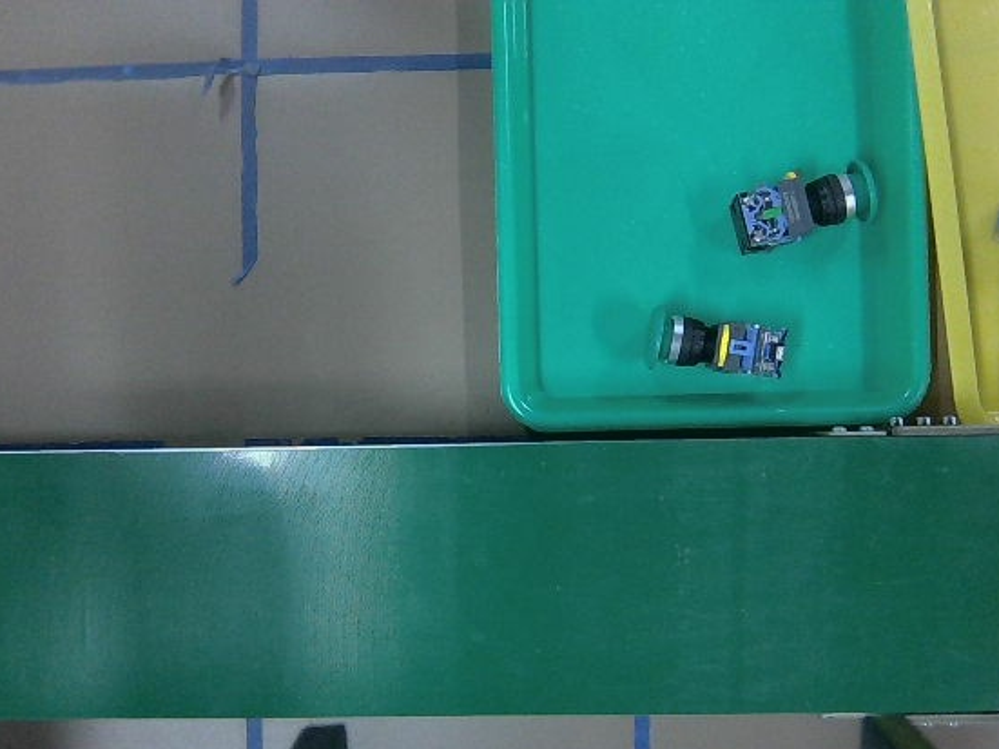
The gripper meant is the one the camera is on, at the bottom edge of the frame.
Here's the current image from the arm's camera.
Relative to the end effector, the green buttons at (x=795, y=204) falls on the right.
For the arm to point straight at the green buttons at (x=795, y=204), its up/down shift in the gripper's own frame is 6 inches up.
The approach depth from the fingertips to the green buttons at (x=795, y=204) is about 14 inches.
